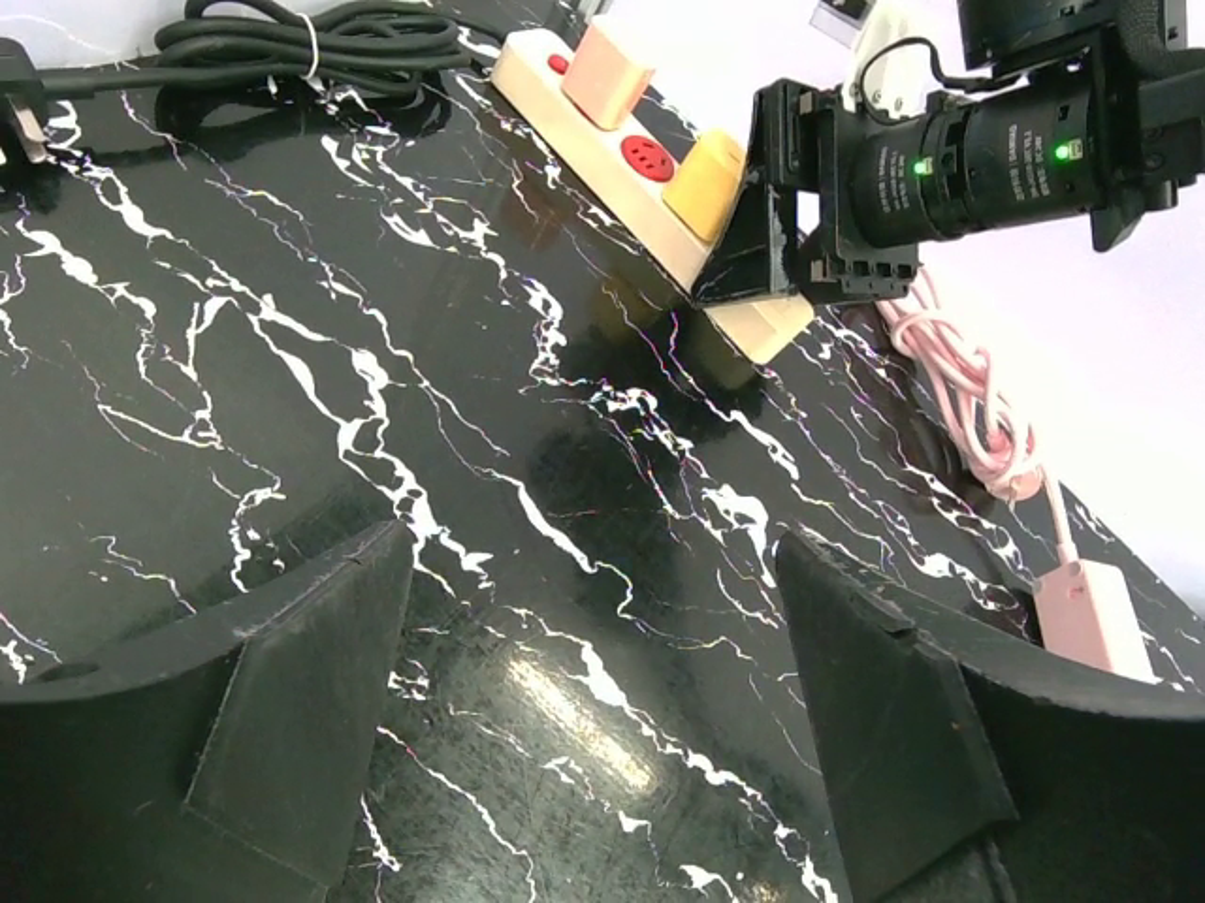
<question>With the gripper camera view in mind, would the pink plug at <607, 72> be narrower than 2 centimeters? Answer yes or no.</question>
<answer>no</answer>
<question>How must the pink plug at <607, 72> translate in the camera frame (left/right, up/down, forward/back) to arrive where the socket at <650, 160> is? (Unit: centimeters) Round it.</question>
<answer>right by 3, down by 4, forward by 3</answer>
